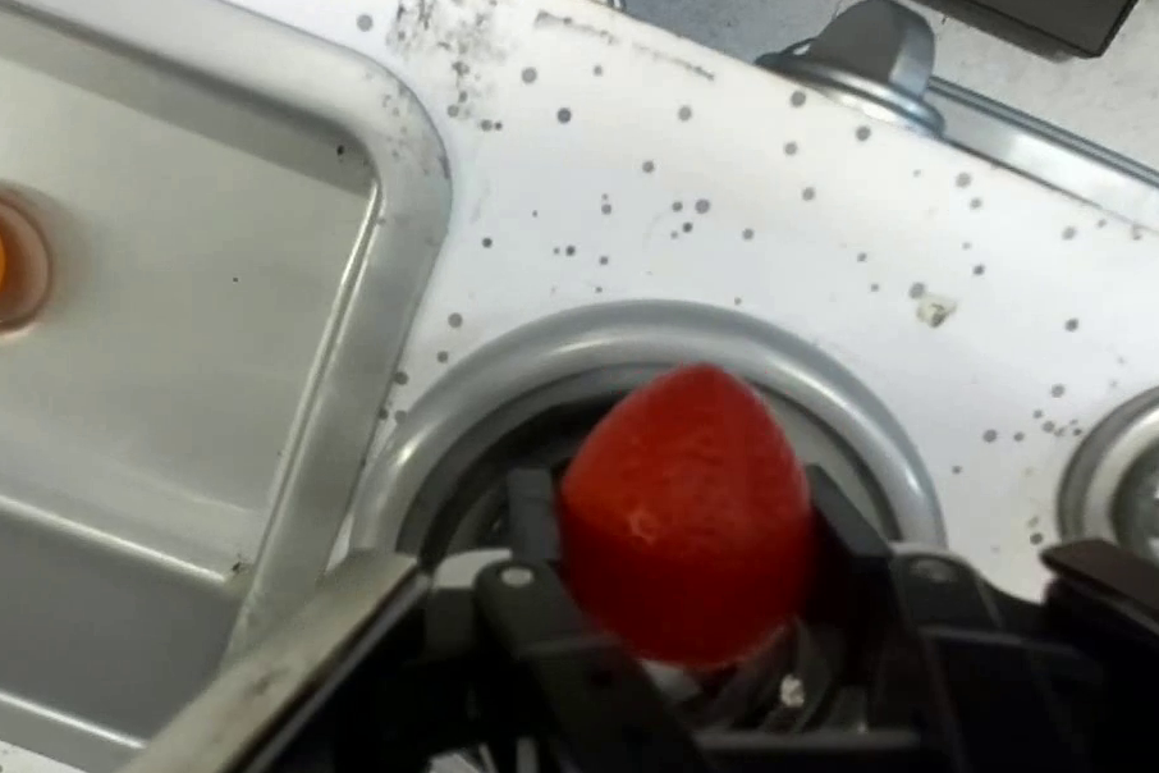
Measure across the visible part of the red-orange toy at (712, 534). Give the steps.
Physical span: about 4.5 cm
Edge pixels: (577, 450), (807, 594)
Span in the image = sqrt((807 - 577)^2 + (594 - 450)^2) = 271 px
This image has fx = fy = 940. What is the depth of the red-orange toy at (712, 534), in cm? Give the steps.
Distance = focal length * physical span / span in the image = 940 * 4.5 / 271 = 15.6 cm
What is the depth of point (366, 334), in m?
0.209
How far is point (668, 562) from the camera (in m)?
0.149
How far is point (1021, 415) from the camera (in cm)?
20.9
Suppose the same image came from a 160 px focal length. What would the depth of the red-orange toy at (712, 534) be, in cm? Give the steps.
Distance = focal length * physical span / span in the image = 160 * 4.5 / 271 = 2.7 cm
